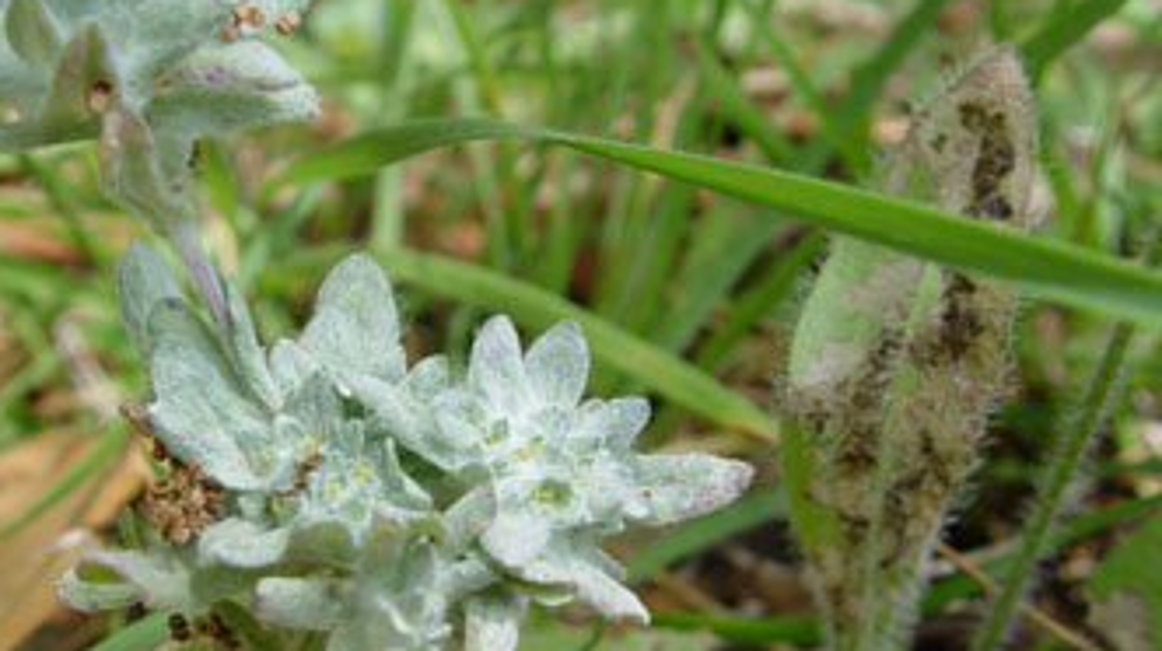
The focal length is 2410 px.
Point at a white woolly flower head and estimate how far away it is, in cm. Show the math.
Position in the image: (393, 491)
Edges: (155, 435), (729, 498)
Size in the image = √((729 - 155)² + (498 - 435)²) = 577 px
Actual size ≈ 3.6 cm
Depth = focal length × actual size / size in the image = 2410 × 3.6 / 577 = 15.0 cm
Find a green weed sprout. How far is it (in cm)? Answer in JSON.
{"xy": [295, 460], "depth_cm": 14.8}
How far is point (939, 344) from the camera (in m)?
0.18
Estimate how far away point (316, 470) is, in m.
0.15
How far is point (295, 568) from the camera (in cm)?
14.7
